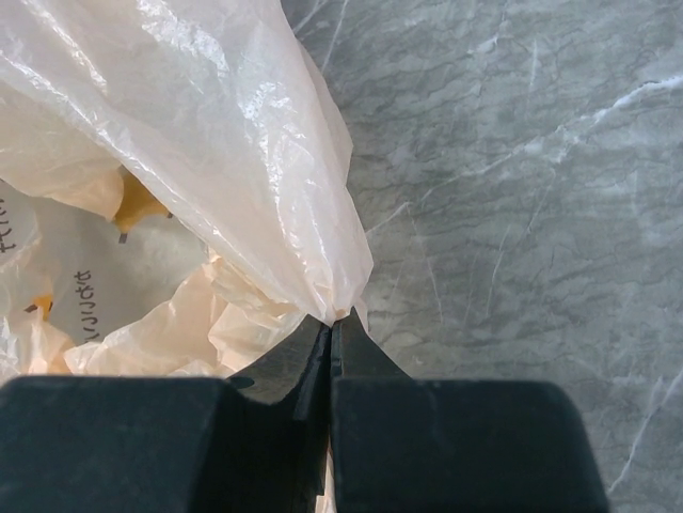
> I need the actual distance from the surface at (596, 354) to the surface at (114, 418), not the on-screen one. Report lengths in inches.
8.6
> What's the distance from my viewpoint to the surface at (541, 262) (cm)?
21.2
